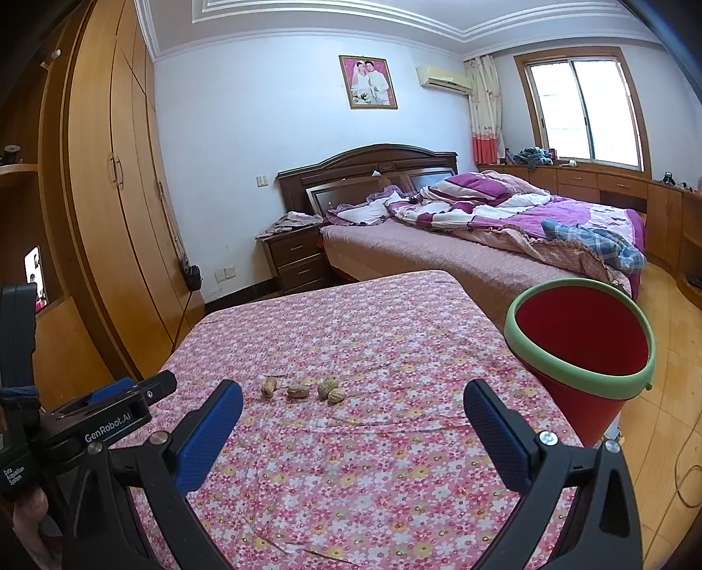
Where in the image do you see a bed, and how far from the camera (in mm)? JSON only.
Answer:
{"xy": [438, 259], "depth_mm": 998}

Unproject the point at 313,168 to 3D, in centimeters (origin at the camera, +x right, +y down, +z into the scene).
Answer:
(-33.2, -117.8, 210.7)

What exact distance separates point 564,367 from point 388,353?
21.6 cm

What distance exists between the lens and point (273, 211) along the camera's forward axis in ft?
6.957

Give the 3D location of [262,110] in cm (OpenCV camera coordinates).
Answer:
(-76.2, -166.1, 176.7)

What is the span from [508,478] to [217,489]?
251mm

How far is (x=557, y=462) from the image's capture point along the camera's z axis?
49 mm

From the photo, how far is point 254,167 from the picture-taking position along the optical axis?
1919mm

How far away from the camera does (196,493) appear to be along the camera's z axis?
0.182 metres

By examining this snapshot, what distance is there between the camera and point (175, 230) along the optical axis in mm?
1594

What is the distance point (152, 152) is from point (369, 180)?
185.2 centimetres

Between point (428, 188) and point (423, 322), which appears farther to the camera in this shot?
point (428, 188)

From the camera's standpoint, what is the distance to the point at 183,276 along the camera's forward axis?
5.043 ft

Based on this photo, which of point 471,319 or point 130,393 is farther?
point 471,319

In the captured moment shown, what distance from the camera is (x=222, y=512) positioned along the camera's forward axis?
0.166 m

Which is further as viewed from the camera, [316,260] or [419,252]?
[316,260]

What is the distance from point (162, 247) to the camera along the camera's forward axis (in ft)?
3.908

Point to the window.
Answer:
(583, 113)

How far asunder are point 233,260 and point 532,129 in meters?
3.782
